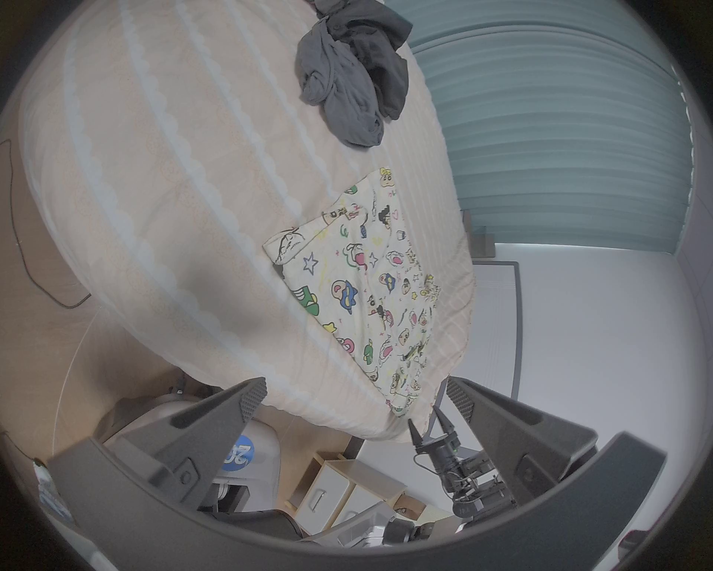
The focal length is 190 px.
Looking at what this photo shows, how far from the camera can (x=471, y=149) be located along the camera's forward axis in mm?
1120

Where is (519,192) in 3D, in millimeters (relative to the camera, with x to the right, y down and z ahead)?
(1305, -750, 1150)

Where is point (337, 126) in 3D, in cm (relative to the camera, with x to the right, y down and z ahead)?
(-2.9, -24.0, 23.9)

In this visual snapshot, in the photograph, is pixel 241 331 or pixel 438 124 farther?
pixel 438 124

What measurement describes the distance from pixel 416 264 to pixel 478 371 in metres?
0.891

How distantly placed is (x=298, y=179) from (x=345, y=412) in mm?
389

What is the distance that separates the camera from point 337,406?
0.304m

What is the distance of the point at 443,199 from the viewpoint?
839 mm

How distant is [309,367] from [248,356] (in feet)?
0.295

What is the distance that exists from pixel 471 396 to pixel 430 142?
0.958 meters

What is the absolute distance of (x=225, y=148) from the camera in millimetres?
142

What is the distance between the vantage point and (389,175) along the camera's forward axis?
1.217 ft

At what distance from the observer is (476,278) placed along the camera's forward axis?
1.412 meters

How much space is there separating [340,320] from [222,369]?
161 mm

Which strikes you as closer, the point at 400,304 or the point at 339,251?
the point at 339,251

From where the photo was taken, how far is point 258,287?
189 mm

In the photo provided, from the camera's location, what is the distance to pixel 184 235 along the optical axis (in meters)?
0.127

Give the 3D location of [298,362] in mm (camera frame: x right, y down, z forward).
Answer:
(-75, 99, 233)

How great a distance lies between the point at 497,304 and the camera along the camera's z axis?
1172mm

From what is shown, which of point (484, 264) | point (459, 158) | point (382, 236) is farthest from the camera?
point (484, 264)

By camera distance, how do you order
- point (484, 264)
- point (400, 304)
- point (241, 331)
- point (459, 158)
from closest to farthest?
point (241, 331) < point (400, 304) < point (459, 158) < point (484, 264)

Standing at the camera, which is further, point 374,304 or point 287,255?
point 374,304

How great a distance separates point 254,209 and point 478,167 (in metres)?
1.700
